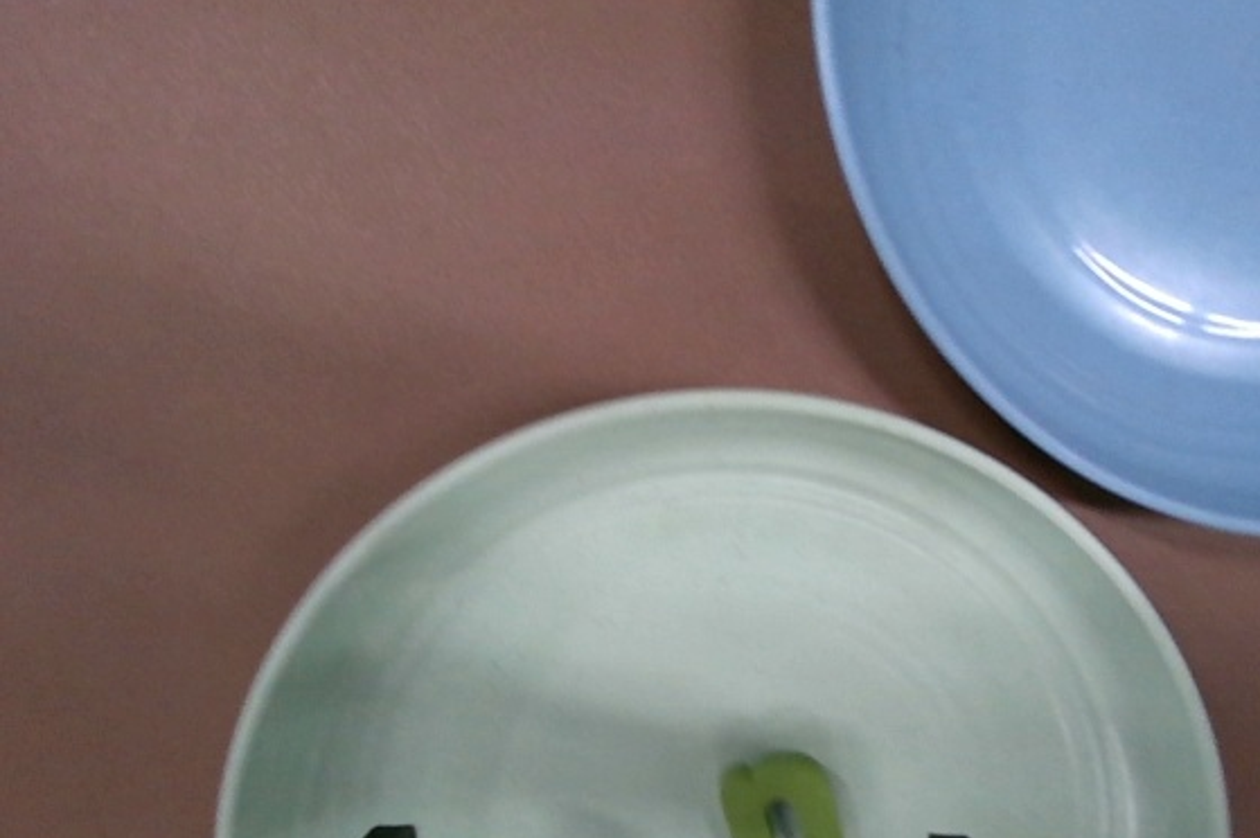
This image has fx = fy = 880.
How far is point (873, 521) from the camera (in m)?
0.177
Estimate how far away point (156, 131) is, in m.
0.171
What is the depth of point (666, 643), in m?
0.185
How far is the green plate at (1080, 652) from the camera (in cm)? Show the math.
Actual size ≈ 18.4 cm
Edges: (235, 734), (1211, 734)
Apparent size = 1211 - 235 = 976 px
Depth = focal length × actual size / apparent size = 880 × 18.4 / 976 = 16.6 cm
